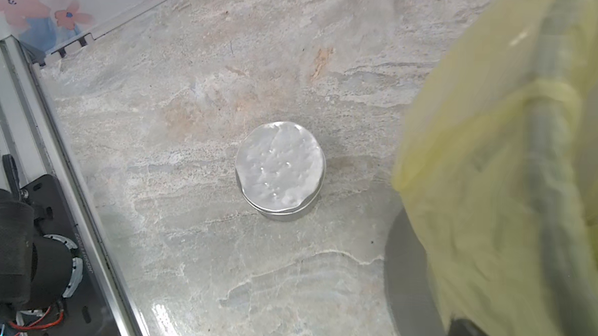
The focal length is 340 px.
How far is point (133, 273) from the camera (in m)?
0.349
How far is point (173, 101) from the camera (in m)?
0.417
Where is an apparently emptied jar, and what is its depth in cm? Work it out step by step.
Position in the image: (279, 164)
Edge pixels: (280, 121), (280, 219)
Size in the image = 219 - 121 = 98 px
Actual size ≈ 8.6 cm
Depth = focal length * actual size / size in the image = 340 * 8.6 / 98 = 29.8 cm
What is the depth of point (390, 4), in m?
0.461
